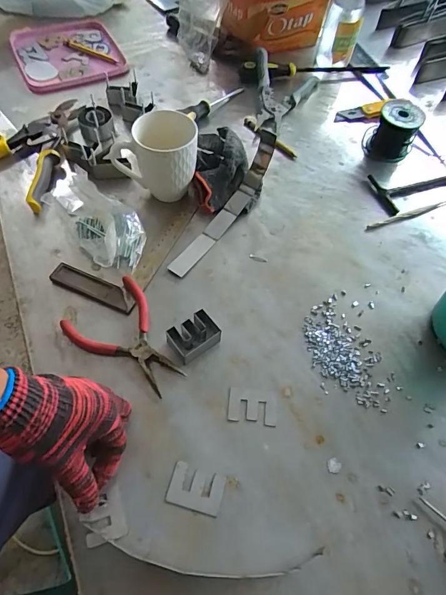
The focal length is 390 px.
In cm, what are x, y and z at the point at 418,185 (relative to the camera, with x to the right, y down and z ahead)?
(31.6, -18.2, 63.7)

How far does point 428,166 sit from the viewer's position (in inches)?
25.92

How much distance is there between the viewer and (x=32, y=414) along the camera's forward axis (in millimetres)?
307

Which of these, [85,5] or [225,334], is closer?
[225,334]

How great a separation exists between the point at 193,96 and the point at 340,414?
0.602 metres

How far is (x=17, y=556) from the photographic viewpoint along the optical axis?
96.4 centimetres

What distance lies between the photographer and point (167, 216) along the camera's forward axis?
1.903ft

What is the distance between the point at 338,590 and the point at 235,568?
95 mm

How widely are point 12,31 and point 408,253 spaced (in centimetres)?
83.5

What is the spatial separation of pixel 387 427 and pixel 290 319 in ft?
0.536

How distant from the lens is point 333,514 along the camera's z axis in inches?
15.25

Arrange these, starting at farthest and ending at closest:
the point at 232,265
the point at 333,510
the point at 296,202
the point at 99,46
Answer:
the point at 99,46, the point at 296,202, the point at 232,265, the point at 333,510

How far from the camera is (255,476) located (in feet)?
1.318

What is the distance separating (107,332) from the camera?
1.560 ft

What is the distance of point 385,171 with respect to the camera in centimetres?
65.0

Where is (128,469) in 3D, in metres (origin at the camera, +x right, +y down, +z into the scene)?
(-0.096, 0.174, 0.398)

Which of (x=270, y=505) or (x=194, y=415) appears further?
(x=194, y=415)

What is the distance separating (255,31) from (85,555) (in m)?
0.918

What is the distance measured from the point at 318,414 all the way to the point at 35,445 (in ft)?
0.930

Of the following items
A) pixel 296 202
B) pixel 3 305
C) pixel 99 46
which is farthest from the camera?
pixel 3 305

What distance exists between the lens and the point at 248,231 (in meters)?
0.568

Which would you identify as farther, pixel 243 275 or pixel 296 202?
pixel 296 202

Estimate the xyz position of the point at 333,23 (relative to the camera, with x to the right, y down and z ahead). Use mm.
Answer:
(206, -513, 735)
